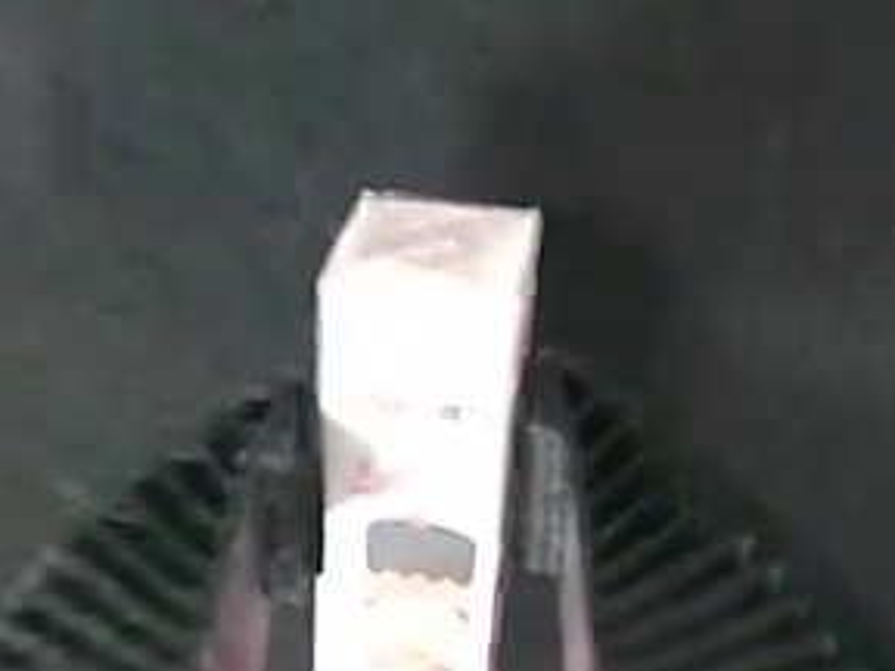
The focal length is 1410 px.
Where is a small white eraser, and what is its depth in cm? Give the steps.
Position in the image: (427, 284)
Opposite edges: (323, 496), (505, 516)
Size in pixels = √((505 − 323)² + (516 − 496)²) = 183 px
Real size ≈ 1.6 cm
Depth = focal length × real size / size in pixels = 1410 × 1.6 / 183 = 12.3 cm
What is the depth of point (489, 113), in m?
0.132
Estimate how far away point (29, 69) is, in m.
0.135
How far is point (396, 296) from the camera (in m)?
0.113
